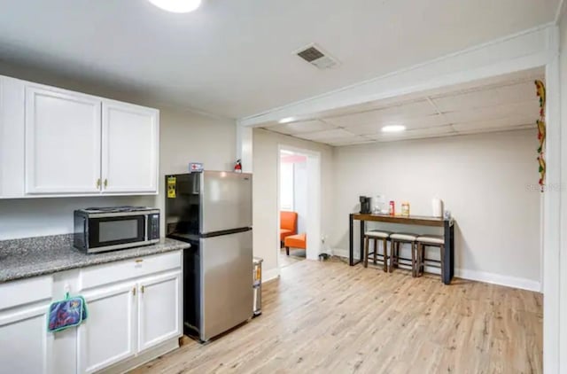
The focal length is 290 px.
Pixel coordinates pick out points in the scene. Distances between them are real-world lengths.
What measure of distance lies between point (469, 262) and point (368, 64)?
3.81 metres

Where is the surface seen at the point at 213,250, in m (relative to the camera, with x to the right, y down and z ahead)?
(-0.66, 0.59, 2.67)

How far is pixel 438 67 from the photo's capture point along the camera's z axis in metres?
2.15

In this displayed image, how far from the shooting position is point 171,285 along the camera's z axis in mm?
2486

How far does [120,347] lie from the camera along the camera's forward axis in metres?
2.15

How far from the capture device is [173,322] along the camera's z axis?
2.48 m

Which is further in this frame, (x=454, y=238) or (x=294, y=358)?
(x=454, y=238)

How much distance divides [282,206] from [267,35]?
18.7 feet

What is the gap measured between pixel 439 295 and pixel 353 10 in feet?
12.1

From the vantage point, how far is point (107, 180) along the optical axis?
2.38m

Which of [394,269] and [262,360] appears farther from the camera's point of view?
[394,269]

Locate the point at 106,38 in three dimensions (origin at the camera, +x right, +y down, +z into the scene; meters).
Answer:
(-1.12, -0.94, 1.80)

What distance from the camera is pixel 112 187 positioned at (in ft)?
7.91

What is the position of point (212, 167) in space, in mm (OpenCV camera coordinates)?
(-908, -243, 3635)

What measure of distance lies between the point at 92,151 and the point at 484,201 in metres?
5.04

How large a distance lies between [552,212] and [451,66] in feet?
3.82

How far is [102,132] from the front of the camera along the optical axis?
92.0 inches

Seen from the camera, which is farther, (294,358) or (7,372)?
(294,358)

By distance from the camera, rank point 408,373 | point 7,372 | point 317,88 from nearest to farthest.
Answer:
1. point 7,372
2. point 408,373
3. point 317,88

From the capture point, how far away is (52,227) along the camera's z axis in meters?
2.38

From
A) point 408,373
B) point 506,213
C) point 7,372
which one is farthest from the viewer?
point 506,213

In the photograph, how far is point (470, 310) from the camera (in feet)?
10.8

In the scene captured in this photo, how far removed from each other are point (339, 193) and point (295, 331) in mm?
3462
